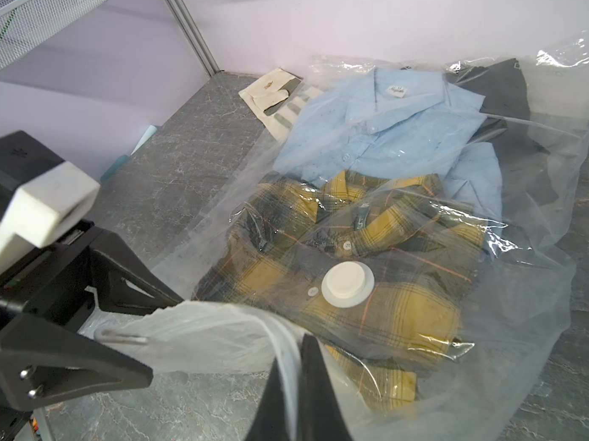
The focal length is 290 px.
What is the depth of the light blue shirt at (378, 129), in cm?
45.8
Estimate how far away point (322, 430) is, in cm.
5.9
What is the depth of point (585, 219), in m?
0.31
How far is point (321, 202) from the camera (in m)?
0.41
